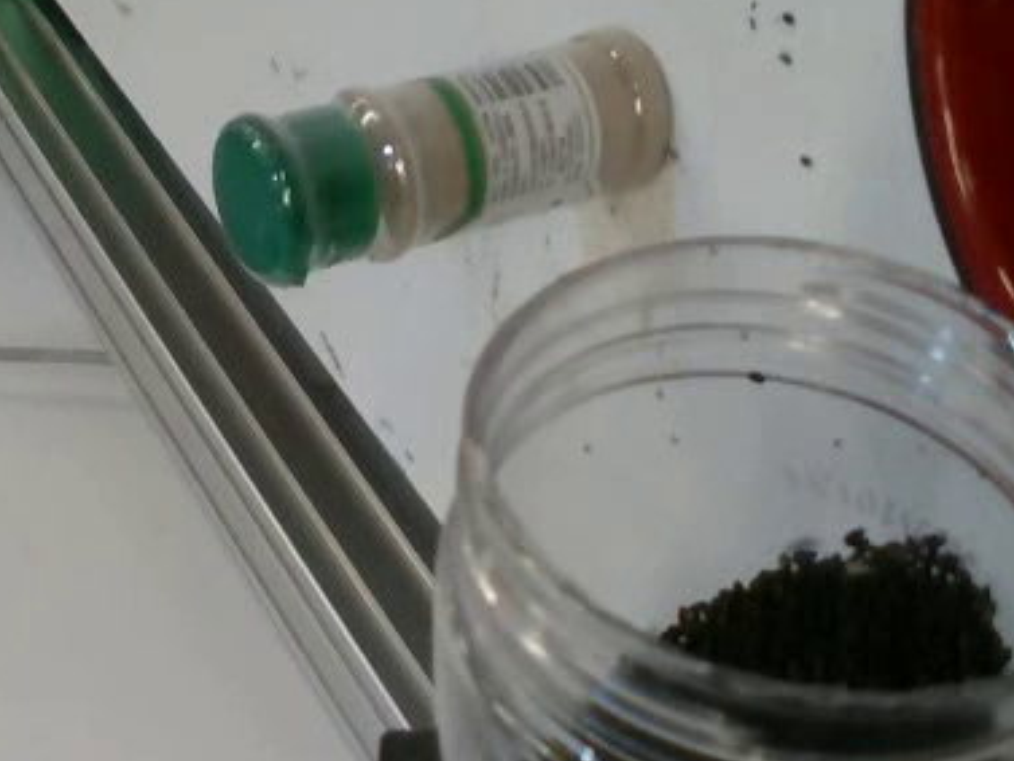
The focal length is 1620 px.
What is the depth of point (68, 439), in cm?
83.9
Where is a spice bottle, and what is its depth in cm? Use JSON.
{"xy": [377, 173], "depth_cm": 34.9}
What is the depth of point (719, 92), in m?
0.368
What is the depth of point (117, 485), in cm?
82.2
